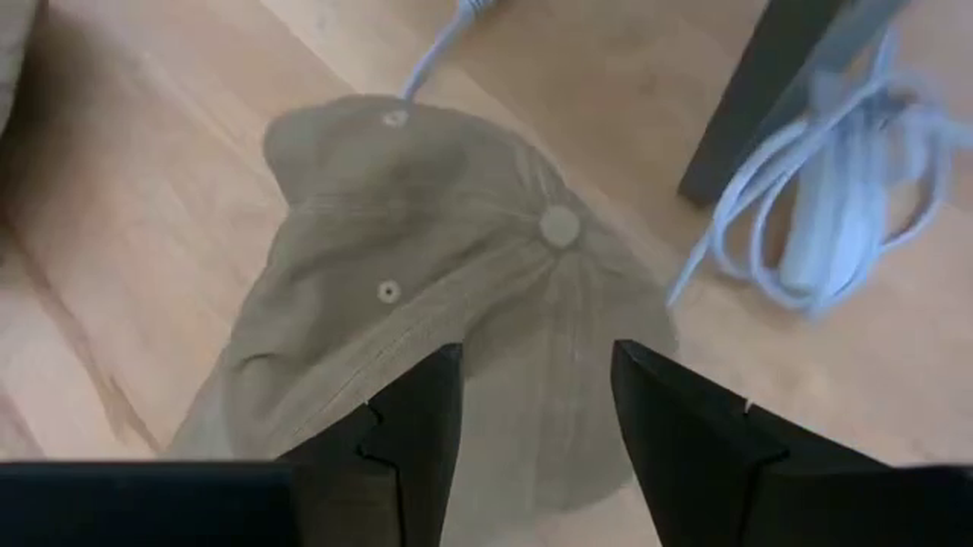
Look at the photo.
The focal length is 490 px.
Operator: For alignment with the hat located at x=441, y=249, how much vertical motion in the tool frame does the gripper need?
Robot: 0.005 m up
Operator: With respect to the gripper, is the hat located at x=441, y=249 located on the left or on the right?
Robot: left
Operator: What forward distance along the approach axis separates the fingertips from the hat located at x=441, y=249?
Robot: 0.068 m
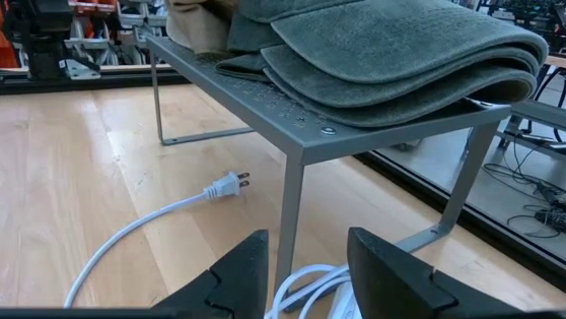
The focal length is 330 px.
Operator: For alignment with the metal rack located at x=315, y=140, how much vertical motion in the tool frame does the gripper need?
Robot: 0.016 m up
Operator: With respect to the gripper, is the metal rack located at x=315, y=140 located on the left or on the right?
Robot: right
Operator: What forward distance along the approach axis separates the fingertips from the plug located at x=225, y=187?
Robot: 0.236 m
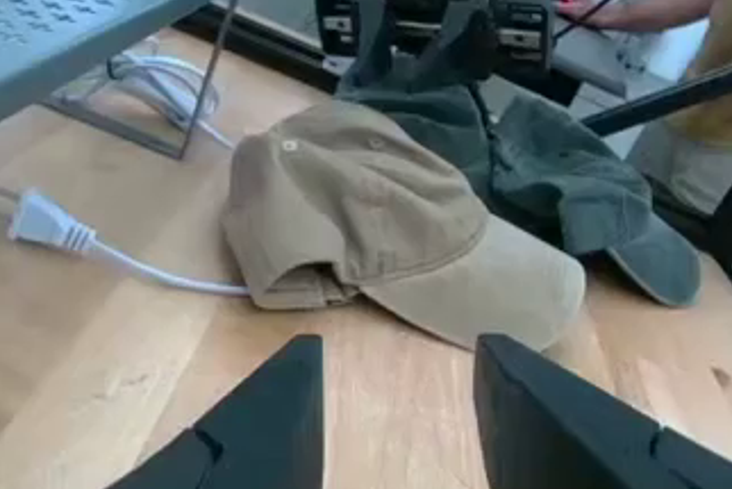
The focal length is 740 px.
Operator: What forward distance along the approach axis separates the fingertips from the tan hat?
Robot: 0.264 m
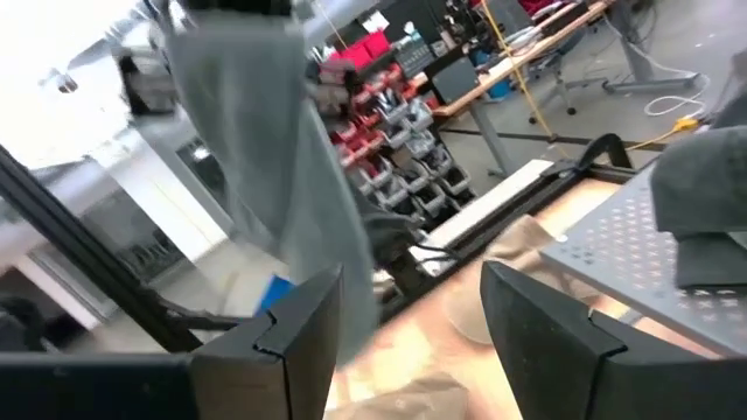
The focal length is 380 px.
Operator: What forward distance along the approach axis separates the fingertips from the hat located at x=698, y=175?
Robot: 0.124 m
